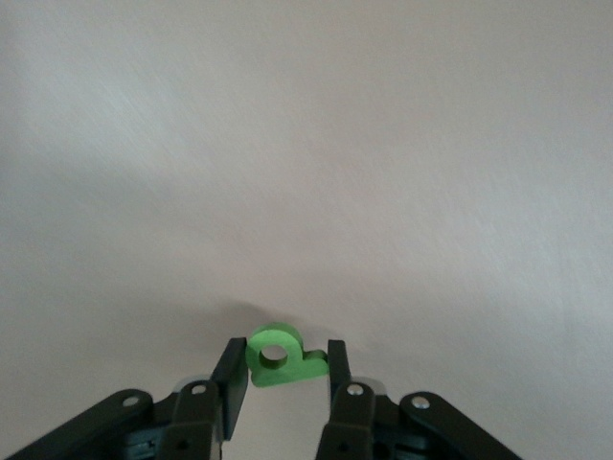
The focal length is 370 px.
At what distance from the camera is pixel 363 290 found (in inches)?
7.62

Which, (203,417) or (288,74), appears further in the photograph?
(288,74)

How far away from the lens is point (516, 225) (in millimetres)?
194

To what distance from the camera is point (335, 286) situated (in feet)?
0.633

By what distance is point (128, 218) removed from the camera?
18.8cm

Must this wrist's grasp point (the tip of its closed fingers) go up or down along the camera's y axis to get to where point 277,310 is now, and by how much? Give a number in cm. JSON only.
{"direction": "up", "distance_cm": 2.2}

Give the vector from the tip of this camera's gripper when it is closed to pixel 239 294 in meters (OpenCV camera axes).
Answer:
(-0.026, -0.031, 0.027)

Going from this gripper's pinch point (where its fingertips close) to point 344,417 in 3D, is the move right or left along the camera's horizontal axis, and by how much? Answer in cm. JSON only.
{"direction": "right", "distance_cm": 2.0}

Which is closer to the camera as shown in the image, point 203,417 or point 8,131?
point 203,417

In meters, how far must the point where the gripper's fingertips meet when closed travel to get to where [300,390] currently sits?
0.037

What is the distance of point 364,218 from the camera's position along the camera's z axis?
192 mm

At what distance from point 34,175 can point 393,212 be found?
0.599 feet

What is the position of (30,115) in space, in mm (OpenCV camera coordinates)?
(-140, -59, 184)

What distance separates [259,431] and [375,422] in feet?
0.369

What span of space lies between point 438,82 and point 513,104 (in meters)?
0.041

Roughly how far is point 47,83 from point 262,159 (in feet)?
0.372

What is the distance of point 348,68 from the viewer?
187 millimetres

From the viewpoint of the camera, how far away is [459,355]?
197mm

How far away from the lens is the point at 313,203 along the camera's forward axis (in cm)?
19.0

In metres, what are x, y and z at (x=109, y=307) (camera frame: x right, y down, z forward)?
(-0.103, 0.038, 0.190)

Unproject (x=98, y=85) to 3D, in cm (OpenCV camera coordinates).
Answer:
(-10.6, -7.4, 18.4)

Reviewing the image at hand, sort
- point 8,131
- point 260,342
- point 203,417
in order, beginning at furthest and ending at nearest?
point 8,131
point 260,342
point 203,417

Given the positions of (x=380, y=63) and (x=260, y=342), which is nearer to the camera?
(x=260, y=342)

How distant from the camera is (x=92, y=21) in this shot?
183 mm

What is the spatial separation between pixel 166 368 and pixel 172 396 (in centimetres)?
7.7

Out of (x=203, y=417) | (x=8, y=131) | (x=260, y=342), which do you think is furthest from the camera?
(x=8, y=131)
